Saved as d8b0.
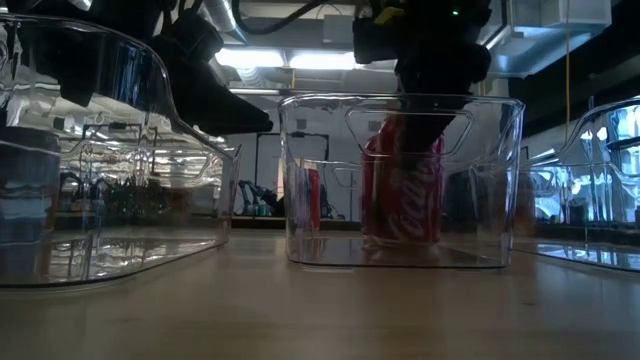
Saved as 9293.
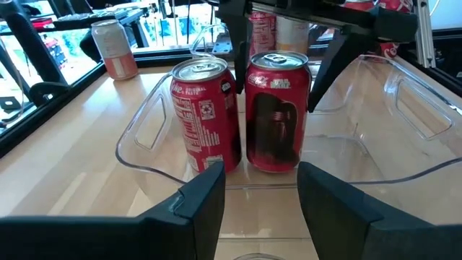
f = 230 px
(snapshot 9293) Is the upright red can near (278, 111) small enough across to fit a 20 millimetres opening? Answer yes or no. no
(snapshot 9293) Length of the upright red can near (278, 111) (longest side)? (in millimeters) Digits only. 122
